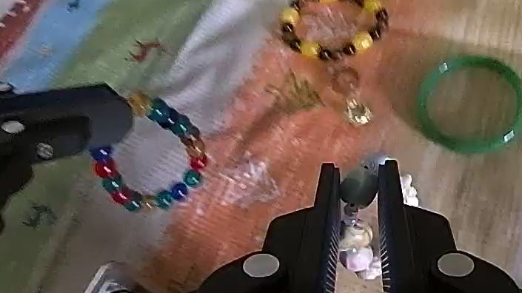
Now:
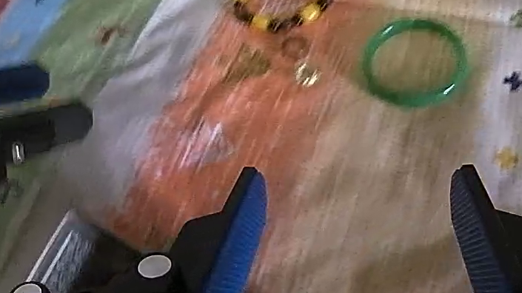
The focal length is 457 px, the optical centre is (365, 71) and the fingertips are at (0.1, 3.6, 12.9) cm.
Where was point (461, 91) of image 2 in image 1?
[520, 139]
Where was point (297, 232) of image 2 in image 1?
[344, 283]
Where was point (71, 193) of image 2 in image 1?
[106, 226]
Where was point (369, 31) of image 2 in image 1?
[425, 66]
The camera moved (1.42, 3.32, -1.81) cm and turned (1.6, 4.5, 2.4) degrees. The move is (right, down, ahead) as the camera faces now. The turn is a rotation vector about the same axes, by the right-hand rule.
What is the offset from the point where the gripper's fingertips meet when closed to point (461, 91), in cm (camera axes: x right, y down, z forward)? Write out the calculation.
In image 1: (520, 139)
Lens distortion: small
Without the rotation = (520, 139) rotated by (-1.6, -4.5, -2.4) degrees = (484, 145)
Parallax in y = 145 - 91 = 54 px
Pixels from centre = 145 - 71 = 74 px
Depth = (focal length · move down - pixels from centre · move ahead) / parallax = (457 · 3.32 - 74 · (-1.81)) / 54 = (1517.24 - (-133.94)) / 54 = 1651.18 / 54 = 30.6 cm
Right of the camera ≈ 6.6 cm
Down from the camera ≈ 1.4 cm
From the fingertips = (right, down, depth) - fingertips = (6.6, 1.4, 30.6) - (0.1, 3.6, 12.9) = (6.5, -2.2, 17.7) cm
Between the fingers? no
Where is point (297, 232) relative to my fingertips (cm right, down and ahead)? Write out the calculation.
In image 1: (344, 283)
Lens distortion: too large to triangulate
Depth ≈ 24.8 cm
Right of the camera ≈ -3.9 cm
Down from the camera ≈ 9.3 cm
From the fingertips = (right, down, depth) - fingertips = (-3.9, 9.3, 24.8) - (0.1, 3.6, 12.9) = (-4.0, 5.7, 11.9) cm
Between the fingers? no
